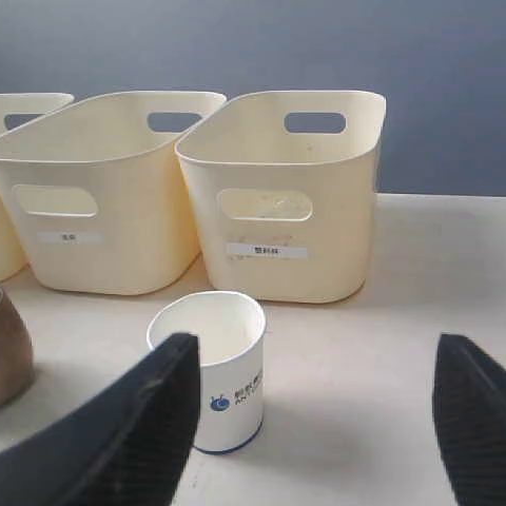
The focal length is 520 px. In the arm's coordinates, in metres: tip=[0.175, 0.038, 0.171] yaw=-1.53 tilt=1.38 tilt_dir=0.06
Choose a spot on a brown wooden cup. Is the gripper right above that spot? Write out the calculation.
Brown wooden cup: at (8, 342)
Going straight down, the gripper lands: below the image
Offset right in the image: about -0.231 m
Offset up in the image: about 0.193 m
Image right, in the arm's axes = (cos(yaw), sin(yaw)) = (cos(-1.53), sin(-1.53)) = (0.041, -0.999)
Image up, in the arm's axes = (-sin(yaw), cos(yaw)) = (0.999, 0.041)
Move = offset right * image right + offset up * image up = -0.231 * (0.041, -0.999) + 0.193 * (0.999, 0.041) = (0.183, 0.239) m
Goal = tip + move = (0.175, 0.038) + (0.183, 0.239) = (0.358, 0.277) m
Length of the move = sqrt(0.183^2 + 0.239^2) = 0.301 m
Lined up (within 0.02 m)? 0.301 >= 0.02, so no
